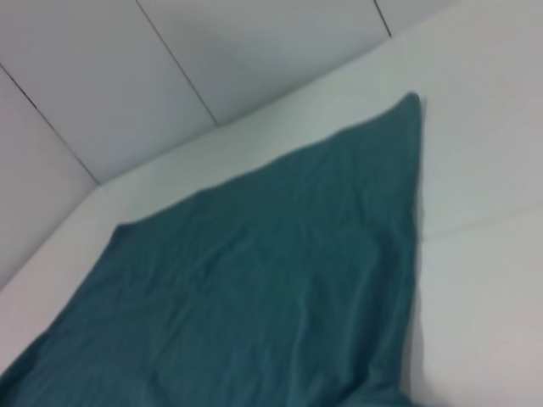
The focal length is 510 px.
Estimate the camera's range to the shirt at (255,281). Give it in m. about 0.503 m
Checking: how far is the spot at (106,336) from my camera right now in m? about 0.581 m
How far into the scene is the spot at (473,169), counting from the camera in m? about 0.457 m
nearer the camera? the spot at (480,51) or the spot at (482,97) the spot at (482,97)
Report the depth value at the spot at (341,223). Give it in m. about 0.502 m
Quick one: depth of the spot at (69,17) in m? about 1.024 m
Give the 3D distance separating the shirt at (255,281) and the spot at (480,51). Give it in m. about 0.417 m
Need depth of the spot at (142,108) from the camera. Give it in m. about 1.107 m
